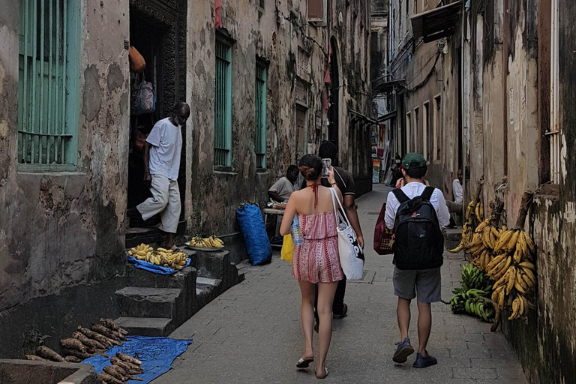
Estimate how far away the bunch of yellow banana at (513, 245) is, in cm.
504.7
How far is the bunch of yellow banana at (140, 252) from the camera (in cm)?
714.1
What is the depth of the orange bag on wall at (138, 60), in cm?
727.3
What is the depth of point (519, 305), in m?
4.801
